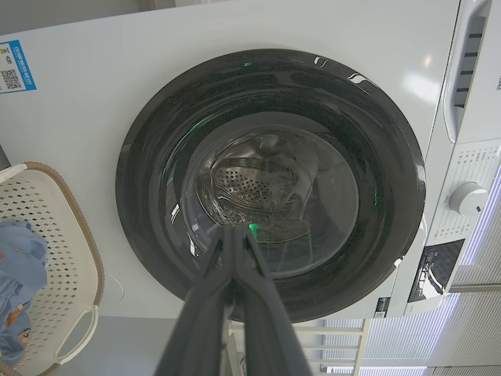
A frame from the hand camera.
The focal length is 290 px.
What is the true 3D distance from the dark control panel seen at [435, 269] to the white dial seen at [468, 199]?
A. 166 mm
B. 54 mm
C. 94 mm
A.

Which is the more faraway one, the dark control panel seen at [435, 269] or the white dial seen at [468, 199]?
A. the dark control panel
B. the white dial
A.

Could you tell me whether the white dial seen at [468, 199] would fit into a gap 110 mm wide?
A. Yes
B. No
A.

